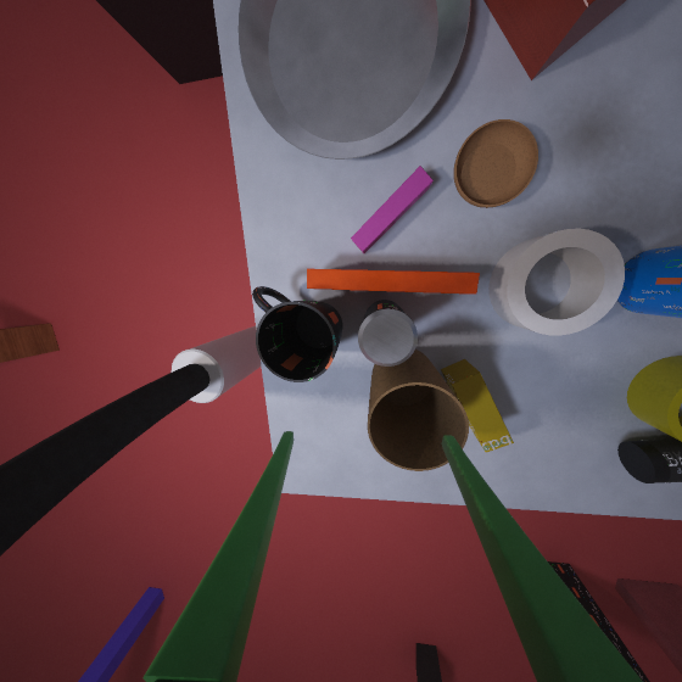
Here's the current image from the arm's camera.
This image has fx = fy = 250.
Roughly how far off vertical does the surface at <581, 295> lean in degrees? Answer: 0
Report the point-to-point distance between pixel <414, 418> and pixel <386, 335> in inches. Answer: 6.4
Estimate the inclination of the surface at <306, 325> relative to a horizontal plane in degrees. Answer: 0
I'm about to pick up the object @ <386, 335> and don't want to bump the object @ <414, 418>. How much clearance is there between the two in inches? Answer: 0.7
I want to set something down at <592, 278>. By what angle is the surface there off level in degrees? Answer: 90
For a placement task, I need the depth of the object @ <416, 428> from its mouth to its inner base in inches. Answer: 5.0
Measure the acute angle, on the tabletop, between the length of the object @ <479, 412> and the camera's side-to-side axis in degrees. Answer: 61
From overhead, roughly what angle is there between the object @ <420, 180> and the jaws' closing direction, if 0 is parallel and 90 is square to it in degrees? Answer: 45
